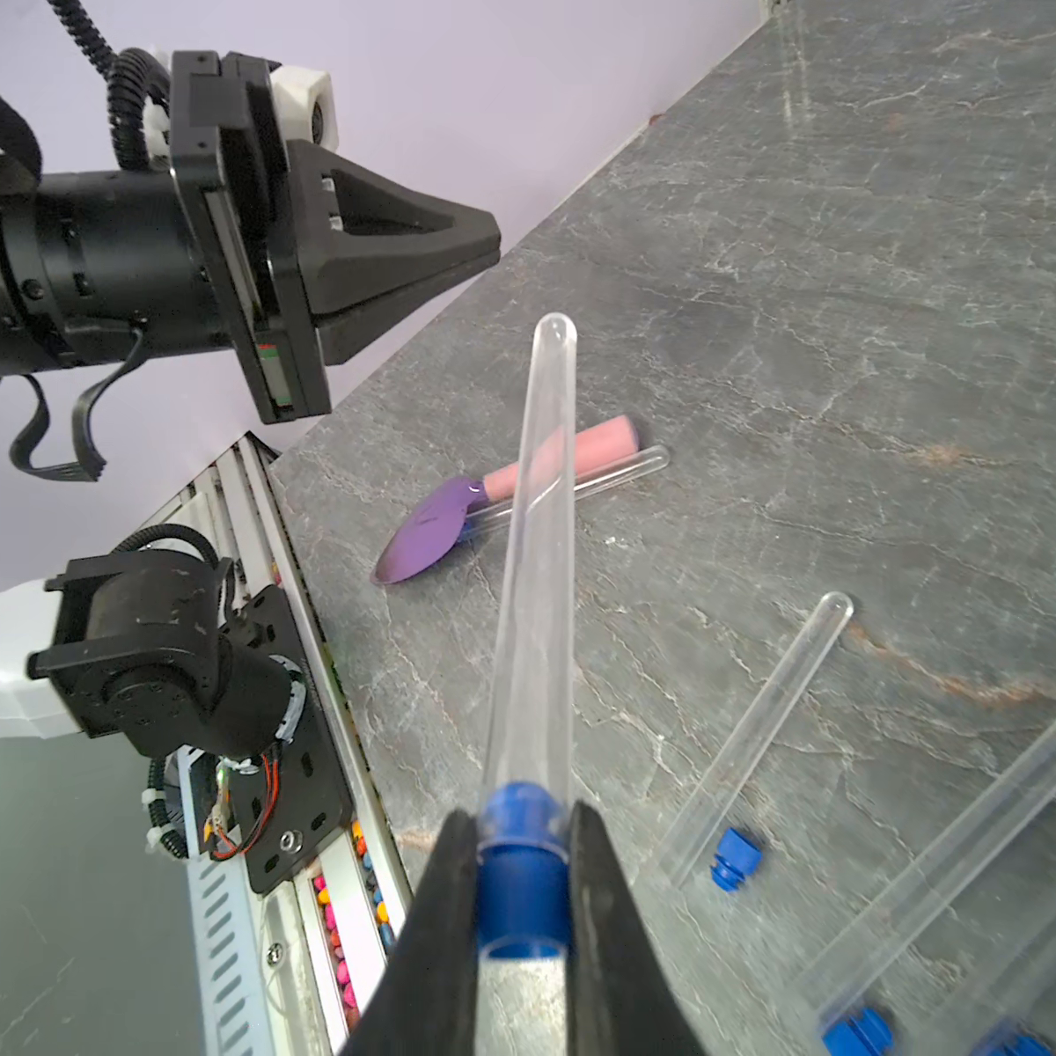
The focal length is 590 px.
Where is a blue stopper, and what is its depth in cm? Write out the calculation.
Location: (522, 870)
Opposite edges: (479, 872), (566, 868)
Size in the image = √((566 − 479)² + (872 − 868)²) = 87 px
True size ≈ 1.2 cm
Distance = focal length × true size / size in the image = 590 × 1.2 / 87 = 8.1 cm
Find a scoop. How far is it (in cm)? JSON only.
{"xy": [605, 445], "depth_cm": 37.3}
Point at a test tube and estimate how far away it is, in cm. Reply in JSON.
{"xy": [891, 921], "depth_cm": 22.1}
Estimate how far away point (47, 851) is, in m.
0.434
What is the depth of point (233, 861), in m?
0.359
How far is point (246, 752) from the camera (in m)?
0.364
